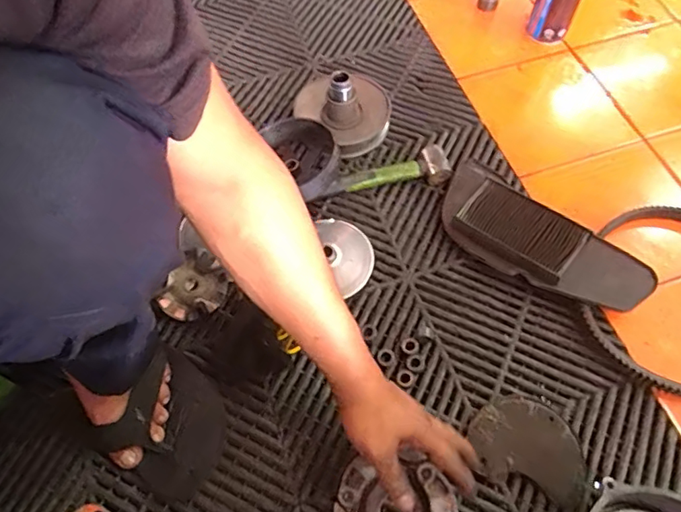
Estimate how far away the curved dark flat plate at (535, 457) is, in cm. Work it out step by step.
Edge pixels: (469, 424), (586, 470)
Physical size ≈ 13.1 cm
Apparent size = √((586 − 469)² + (470 − 424)²) = 126 px
Focal length ≈ 520 px
Distance = focal length × physical size ÷ apparent size = 520 × 13.1 ÷ 126 = 54.1 cm
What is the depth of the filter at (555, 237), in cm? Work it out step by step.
Edge pixels: (446, 192), (637, 305)
Physical size ≈ 27.3 cm
Apparent size = √((637 − 446)² + (305 − 192)²) = 222 px
Distance = focal length × physical size ÷ apparent size = 520 × 27.3 ÷ 222 = 63.9 cm
